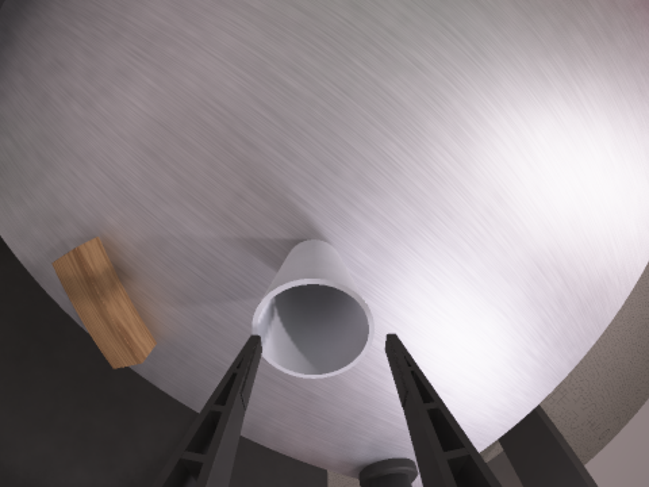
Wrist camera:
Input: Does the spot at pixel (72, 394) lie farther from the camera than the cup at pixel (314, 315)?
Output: Yes
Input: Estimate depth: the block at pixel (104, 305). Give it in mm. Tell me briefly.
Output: Somewhere near 215 mm.
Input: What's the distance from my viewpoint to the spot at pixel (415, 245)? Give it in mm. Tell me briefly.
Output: Close to 244 mm.
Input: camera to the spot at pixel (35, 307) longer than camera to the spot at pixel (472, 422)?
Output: Yes
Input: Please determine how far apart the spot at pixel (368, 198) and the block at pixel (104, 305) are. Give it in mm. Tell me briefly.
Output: Estimated: 255 mm.
